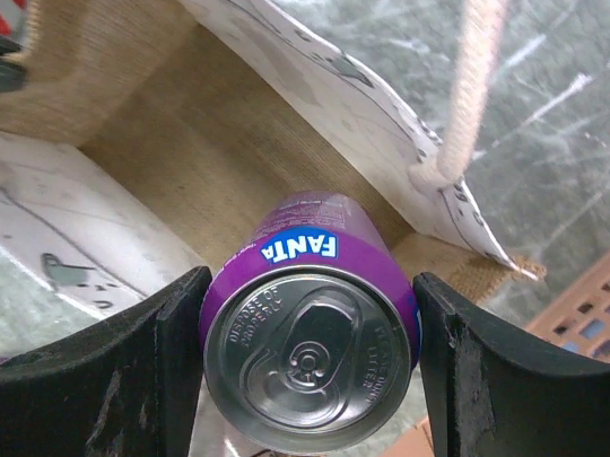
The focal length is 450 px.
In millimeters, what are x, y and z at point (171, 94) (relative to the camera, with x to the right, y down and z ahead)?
(-87, -88, 295)

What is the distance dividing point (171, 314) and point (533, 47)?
11.49 inches

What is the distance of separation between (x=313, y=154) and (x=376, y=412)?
0.671ft

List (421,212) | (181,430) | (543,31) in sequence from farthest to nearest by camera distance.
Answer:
(543,31) → (421,212) → (181,430)

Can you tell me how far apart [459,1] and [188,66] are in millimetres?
183

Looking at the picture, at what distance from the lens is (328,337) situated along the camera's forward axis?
0.367 ft

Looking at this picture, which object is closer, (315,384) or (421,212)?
(315,384)

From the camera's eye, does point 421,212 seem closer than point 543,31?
Yes

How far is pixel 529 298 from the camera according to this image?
0.978 feet

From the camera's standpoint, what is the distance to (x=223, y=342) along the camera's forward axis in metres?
0.116

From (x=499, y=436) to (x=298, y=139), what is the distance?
0.804ft

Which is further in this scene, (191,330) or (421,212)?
(421,212)

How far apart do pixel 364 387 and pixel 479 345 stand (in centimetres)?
4.2

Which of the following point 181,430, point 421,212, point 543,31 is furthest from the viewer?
point 543,31

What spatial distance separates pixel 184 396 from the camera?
0.112m

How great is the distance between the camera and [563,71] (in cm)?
28.3

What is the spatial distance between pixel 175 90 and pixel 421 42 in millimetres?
165

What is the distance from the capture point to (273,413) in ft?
0.379

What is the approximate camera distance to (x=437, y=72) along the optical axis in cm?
28.9

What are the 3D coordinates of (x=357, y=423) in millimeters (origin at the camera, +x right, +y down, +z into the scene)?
(14, 51, 116)

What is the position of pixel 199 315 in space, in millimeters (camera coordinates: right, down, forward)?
(-29, 24, 123)

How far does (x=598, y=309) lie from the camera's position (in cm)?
25.8

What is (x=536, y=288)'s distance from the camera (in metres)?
0.297
